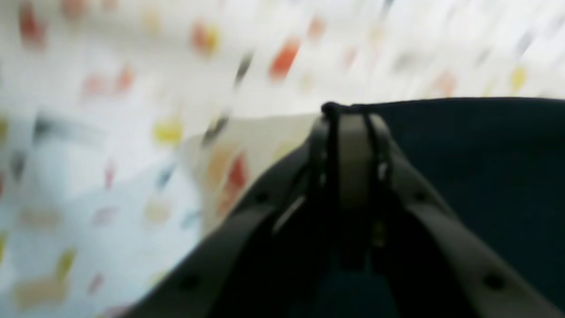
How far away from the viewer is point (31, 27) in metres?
0.162

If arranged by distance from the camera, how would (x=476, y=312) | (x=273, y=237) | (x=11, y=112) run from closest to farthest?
(x=476, y=312), (x=273, y=237), (x=11, y=112)

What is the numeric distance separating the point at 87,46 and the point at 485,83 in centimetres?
19.5

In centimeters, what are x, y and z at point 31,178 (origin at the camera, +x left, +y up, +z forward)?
(9.9, -0.8, 16.6)

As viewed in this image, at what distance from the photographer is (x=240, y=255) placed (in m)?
0.072

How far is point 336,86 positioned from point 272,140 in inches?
1.63

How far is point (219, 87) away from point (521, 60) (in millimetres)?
170

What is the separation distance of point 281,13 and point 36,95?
0.106m

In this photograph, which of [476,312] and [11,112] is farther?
[11,112]

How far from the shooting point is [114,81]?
168 mm

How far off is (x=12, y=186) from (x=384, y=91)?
0.547 feet

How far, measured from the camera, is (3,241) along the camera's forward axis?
166mm

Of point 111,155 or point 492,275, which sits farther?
point 111,155

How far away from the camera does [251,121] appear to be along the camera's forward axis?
177 millimetres

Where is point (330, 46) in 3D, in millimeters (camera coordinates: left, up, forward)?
(-24, 55, 180)

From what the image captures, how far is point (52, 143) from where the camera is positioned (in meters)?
0.166

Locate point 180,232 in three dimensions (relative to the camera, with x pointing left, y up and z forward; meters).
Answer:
(0.044, -0.033, 0.176)

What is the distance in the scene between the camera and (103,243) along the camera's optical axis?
17.2 centimetres

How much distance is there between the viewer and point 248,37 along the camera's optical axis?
17.4 cm

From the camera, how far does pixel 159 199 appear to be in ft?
0.569

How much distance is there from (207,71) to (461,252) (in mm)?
138

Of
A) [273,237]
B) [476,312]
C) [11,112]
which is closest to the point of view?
[476,312]

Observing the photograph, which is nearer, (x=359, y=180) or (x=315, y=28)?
(x=359, y=180)
